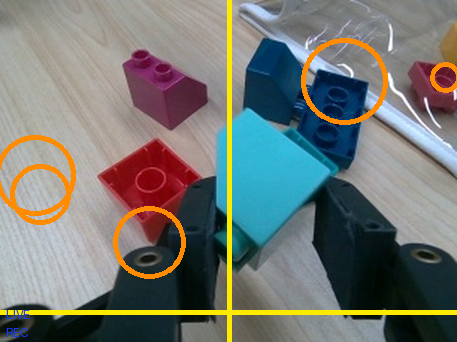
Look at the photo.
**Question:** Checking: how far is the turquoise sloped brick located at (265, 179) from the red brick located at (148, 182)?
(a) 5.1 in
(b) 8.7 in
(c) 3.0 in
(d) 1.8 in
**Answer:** (c) 3.0 in

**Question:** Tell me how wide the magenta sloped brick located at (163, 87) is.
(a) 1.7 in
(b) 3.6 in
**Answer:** (a) 1.7 in

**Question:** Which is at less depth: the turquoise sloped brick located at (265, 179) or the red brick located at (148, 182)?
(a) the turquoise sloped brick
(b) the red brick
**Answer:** (a) the turquoise sloped brick

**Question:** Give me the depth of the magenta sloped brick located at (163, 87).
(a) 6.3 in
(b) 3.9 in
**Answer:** (a) 6.3 in

